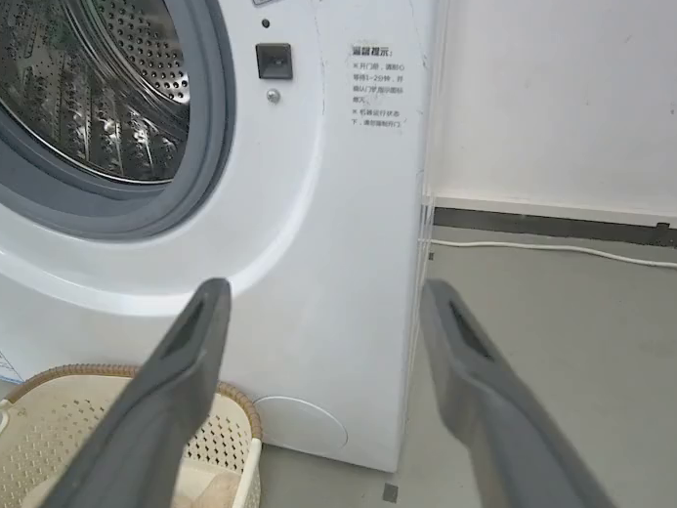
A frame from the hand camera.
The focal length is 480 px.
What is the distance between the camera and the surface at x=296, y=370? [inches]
about 18.3 inches
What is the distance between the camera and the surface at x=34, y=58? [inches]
about 17.8 inches
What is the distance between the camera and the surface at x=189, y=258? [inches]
about 17.1 inches
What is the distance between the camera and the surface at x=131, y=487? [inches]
about 2.4 inches
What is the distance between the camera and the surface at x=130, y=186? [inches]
about 19.6 inches
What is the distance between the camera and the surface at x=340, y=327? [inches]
about 16.2 inches
